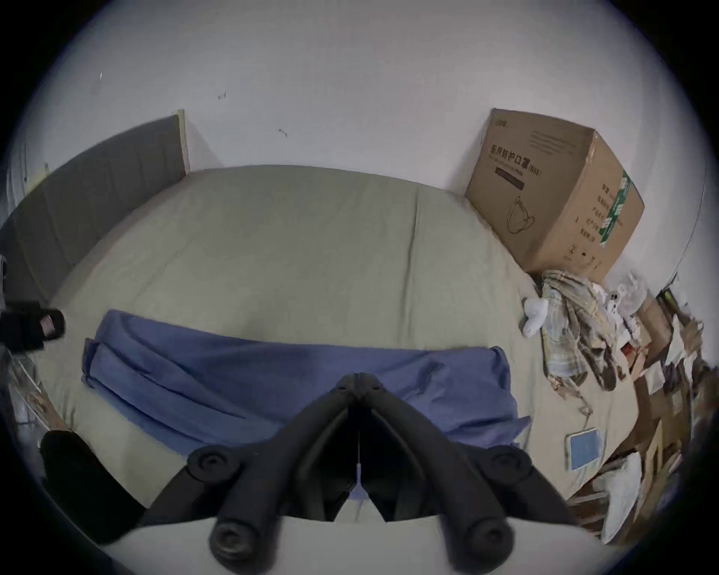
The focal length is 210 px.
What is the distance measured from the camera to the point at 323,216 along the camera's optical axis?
524mm

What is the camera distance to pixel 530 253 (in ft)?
1.660

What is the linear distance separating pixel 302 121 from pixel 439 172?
2.235 feet

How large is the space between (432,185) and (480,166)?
26.3cm

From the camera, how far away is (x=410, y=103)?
66.8cm

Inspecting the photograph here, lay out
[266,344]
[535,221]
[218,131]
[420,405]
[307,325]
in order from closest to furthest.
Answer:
[420,405], [266,344], [307,325], [535,221], [218,131]

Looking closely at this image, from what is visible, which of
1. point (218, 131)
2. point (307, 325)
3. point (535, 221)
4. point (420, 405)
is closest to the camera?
point (420, 405)

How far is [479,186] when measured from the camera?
31.78 inches

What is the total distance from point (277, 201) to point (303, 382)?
519 mm

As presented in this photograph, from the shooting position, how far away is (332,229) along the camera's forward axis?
1.588ft

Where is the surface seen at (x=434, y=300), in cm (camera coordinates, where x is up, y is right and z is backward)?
(-2.4, 13.6, -37.2)

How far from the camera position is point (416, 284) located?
0.395 meters

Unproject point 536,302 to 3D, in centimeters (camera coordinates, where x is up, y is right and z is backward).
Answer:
(-3.4, 40.7, -37.7)

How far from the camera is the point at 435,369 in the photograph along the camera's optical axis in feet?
0.881

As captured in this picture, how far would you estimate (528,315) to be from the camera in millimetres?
380

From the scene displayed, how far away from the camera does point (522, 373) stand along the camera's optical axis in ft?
0.929

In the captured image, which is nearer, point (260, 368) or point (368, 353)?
point (260, 368)

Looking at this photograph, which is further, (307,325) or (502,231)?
(502,231)

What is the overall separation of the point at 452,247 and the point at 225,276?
1.731ft

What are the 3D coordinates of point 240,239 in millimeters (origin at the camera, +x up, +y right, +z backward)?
(105, -258, -412)

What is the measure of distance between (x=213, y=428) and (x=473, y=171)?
49.18 inches

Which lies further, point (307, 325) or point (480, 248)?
point (480, 248)

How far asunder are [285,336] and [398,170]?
92.2 cm
